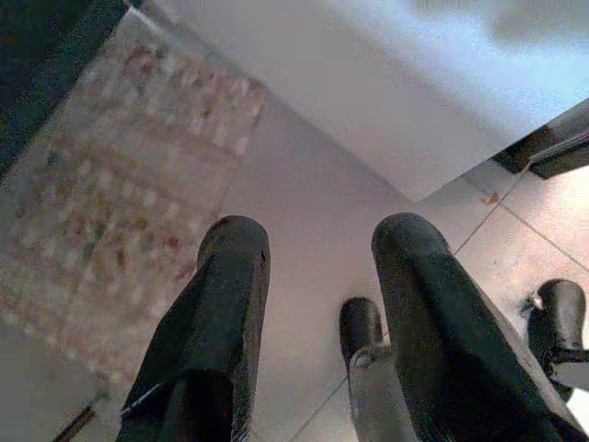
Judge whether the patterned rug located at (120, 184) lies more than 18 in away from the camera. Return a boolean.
true
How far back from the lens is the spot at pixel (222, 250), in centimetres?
It's about 8.0 cm away.
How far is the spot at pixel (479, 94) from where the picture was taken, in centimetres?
Its depth is about 21.1 cm.
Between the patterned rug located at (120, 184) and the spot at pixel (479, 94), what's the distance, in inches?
roughly 25.8 in
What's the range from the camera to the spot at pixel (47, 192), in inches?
28.5 in or so.
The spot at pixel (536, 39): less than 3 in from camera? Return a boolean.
false
